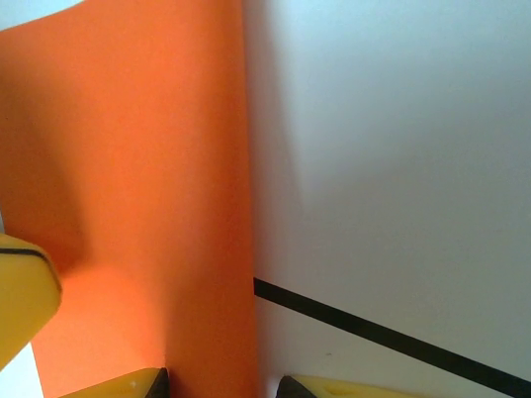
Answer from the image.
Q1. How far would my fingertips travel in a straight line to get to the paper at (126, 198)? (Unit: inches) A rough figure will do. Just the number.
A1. 2

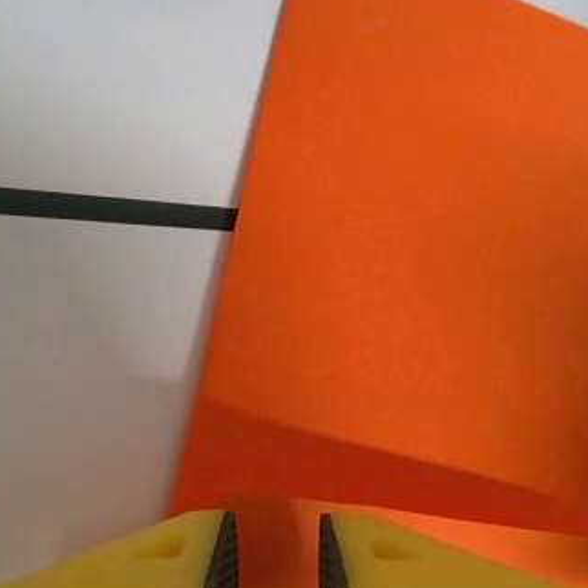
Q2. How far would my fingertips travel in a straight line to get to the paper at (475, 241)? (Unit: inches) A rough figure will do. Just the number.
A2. 3

